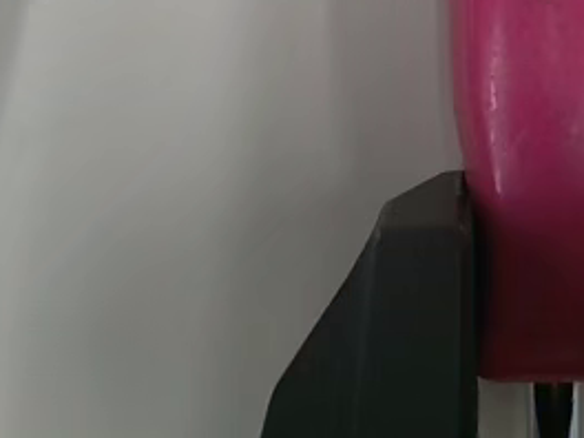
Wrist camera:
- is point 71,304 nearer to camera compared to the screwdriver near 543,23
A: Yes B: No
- B
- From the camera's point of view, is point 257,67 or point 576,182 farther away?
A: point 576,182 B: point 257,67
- B
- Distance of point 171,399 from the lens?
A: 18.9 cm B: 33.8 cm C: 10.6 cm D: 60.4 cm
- C
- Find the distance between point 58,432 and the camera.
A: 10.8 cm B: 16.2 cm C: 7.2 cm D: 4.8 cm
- A
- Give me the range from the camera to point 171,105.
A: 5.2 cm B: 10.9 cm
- B
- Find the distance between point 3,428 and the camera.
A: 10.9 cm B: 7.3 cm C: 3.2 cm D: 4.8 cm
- A
